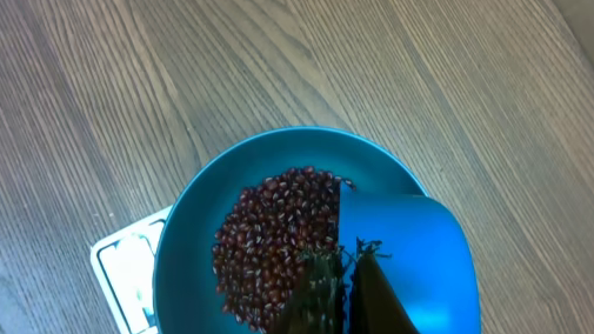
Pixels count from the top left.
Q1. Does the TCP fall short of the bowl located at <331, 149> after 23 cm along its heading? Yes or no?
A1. no

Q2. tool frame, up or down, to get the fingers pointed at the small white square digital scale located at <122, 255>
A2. down

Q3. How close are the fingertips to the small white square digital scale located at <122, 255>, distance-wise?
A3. about 25.9 cm

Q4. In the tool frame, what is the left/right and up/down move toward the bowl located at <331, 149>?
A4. left: 1.6 cm and down: 4.6 cm

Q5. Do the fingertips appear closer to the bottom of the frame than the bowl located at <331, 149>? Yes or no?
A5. yes

